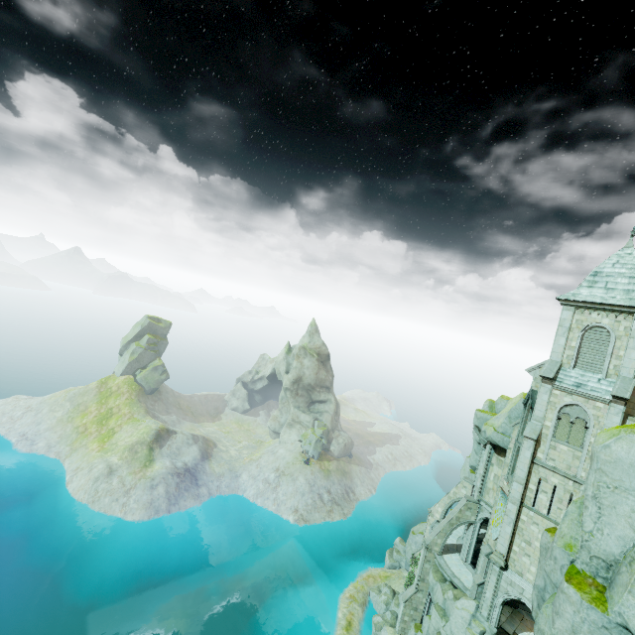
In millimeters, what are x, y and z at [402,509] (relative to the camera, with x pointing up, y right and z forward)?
(-42328, 18703, 70000)

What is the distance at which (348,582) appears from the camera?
45.7m

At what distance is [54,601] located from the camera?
39.0m

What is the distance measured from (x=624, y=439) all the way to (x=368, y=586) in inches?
2020

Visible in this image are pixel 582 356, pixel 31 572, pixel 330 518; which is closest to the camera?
pixel 582 356

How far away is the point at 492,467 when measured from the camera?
32375mm

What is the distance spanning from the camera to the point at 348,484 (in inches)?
2650

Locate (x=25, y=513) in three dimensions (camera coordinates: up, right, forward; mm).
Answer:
(-30088, -44865, 48750)

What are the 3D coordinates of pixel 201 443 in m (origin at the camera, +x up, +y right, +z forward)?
(-25.65, -23.62, 64.88)

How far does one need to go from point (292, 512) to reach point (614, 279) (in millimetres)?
56647

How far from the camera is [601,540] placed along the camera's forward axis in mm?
7977

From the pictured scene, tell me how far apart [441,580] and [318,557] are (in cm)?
2784

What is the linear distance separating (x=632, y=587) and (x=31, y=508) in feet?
234

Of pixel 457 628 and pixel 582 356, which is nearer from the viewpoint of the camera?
pixel 582 356

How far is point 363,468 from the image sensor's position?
2953 inches

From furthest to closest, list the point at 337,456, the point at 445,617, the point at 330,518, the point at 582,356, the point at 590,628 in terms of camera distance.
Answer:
1. the point at 337,456
2. the point at 330,518
3. the point at 445,617
4. the point at 582,356
5. the point at 590,628

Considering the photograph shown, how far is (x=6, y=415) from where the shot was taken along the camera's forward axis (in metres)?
65.8

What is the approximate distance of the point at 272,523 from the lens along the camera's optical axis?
55.3 m

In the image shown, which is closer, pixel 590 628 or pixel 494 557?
pixel 590 628

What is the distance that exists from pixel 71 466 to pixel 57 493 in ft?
15.1

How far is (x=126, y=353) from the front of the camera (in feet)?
243

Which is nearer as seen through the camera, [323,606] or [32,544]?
[323,606]

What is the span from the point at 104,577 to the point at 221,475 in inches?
865
